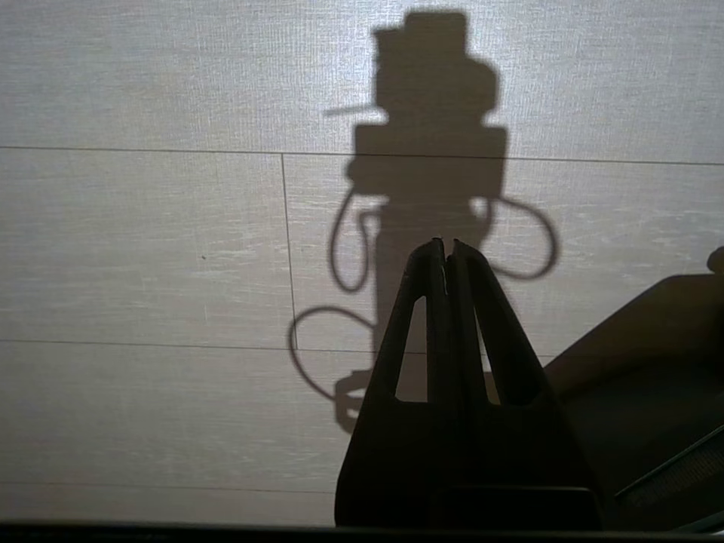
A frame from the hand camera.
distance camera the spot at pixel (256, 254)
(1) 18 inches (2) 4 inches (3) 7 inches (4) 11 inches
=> 1
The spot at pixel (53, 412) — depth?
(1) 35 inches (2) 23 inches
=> 2
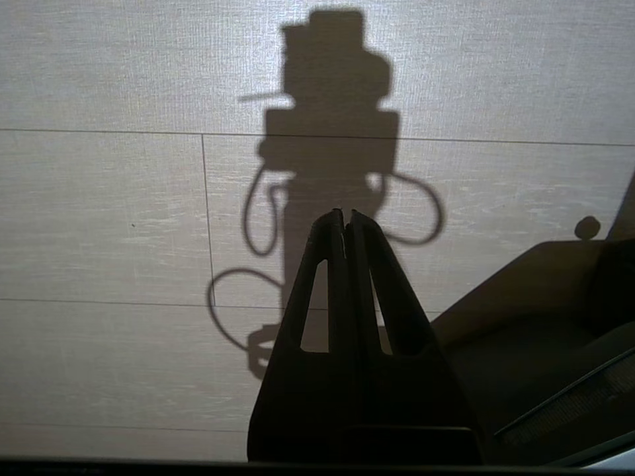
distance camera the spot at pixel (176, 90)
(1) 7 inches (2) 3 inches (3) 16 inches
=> 3
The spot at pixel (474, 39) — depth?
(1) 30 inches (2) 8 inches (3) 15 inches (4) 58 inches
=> 3
